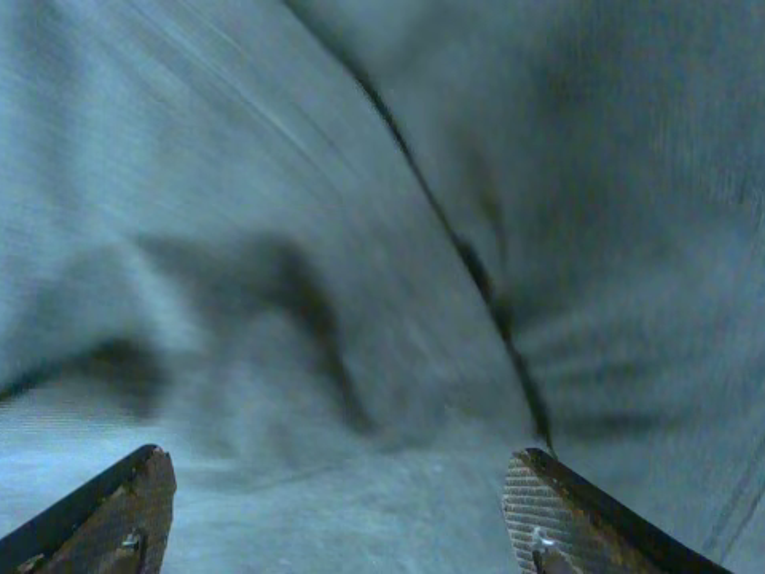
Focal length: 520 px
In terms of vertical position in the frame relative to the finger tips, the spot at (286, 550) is further down.
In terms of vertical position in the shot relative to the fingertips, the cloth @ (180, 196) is further up.
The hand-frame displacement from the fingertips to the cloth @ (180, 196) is 4.5 cm to the left, 3.3 cm up and 7.1 cm forward.
